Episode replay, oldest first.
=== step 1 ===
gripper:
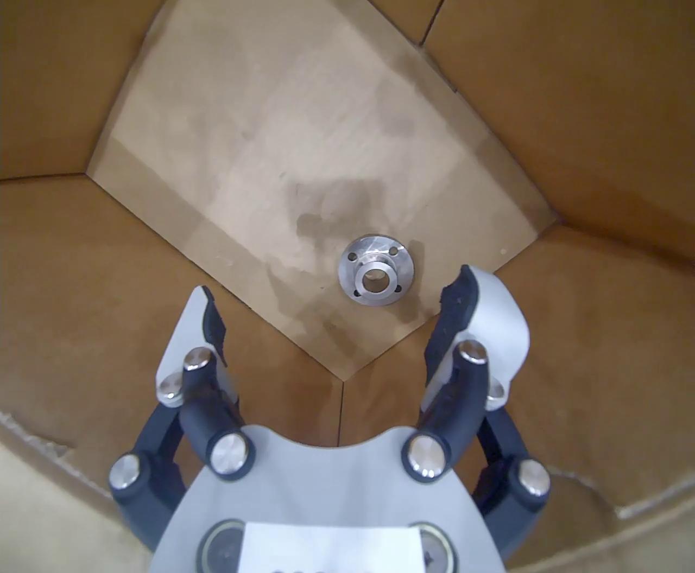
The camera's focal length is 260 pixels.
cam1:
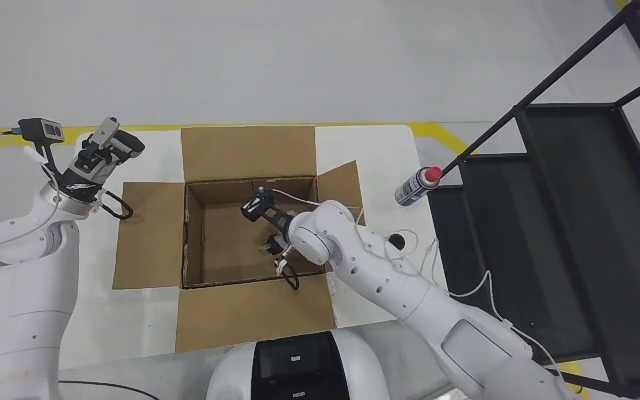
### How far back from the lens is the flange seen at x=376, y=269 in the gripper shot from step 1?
19.7 cm.

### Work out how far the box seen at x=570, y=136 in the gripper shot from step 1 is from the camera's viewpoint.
10.2 cm.

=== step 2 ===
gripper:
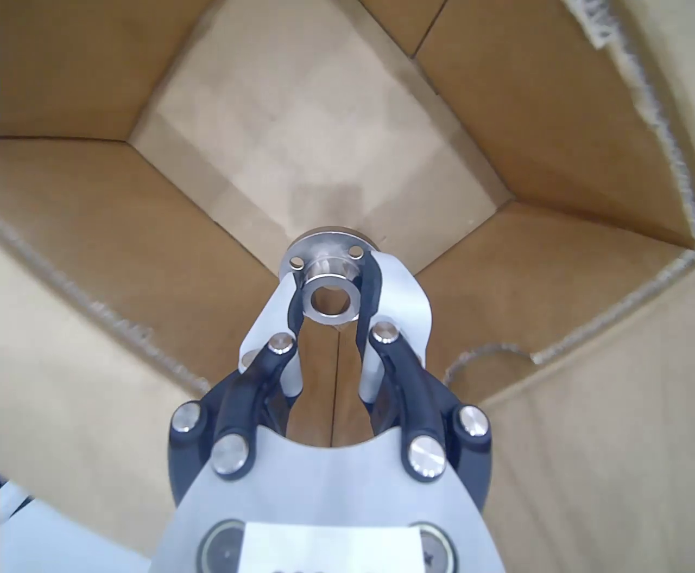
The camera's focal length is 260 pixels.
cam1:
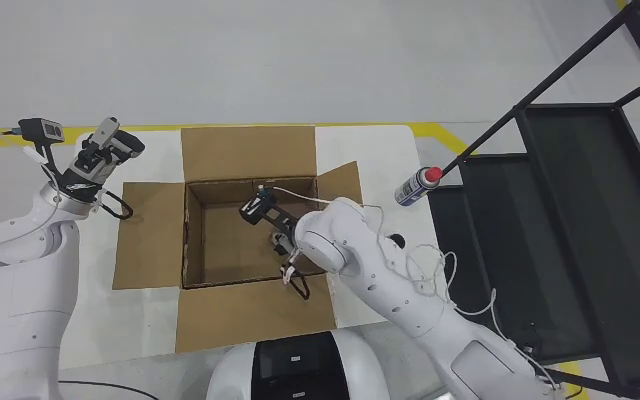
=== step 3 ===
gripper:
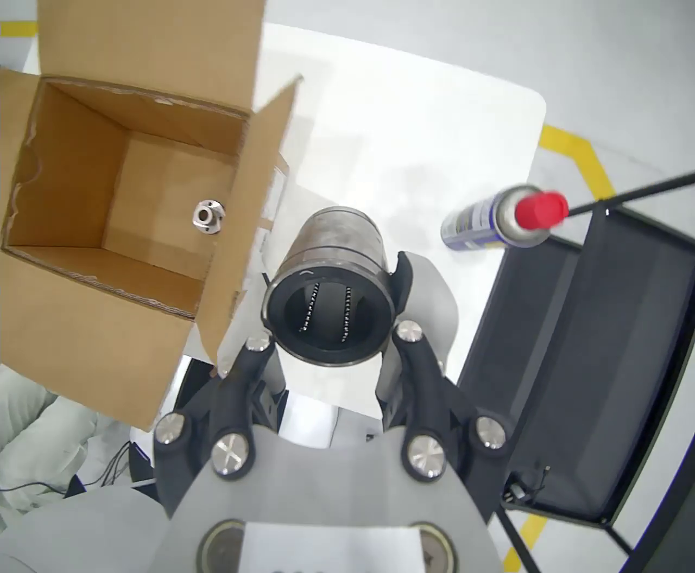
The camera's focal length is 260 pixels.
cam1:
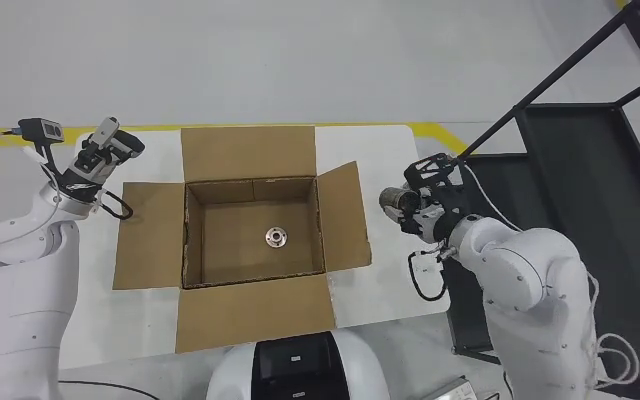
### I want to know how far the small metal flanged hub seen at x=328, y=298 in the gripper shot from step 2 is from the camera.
13.6 cm.

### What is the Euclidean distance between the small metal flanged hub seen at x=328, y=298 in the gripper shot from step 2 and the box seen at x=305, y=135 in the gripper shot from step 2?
16.0 cm.

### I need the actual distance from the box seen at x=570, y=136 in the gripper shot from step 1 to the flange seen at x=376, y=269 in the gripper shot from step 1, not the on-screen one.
13.2 cm.

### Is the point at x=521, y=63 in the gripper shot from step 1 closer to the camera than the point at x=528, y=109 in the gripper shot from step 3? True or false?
True.

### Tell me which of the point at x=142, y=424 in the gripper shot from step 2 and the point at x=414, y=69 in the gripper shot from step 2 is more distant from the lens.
The point at x=414, y=69 in the gripper shot from step 2.

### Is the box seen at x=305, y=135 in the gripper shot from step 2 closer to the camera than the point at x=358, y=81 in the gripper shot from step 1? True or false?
False.

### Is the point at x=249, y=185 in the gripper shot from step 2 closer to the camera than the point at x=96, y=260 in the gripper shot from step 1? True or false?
False.

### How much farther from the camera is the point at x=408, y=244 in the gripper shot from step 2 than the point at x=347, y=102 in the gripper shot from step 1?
9.3 cm.

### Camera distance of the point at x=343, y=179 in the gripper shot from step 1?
17.9 cm.

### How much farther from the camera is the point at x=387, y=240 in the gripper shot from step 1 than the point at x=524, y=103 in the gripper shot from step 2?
5.7 cm.

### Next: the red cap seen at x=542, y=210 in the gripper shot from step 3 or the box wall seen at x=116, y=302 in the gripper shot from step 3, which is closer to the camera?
The red cap.

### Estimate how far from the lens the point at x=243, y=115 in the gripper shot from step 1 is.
17.0 cm.

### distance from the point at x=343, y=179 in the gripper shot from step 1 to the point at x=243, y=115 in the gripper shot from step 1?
7.9 cm.

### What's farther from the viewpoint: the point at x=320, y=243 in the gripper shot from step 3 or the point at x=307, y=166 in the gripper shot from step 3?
The point at x=307, y=166 in the gripper shot from step 3.

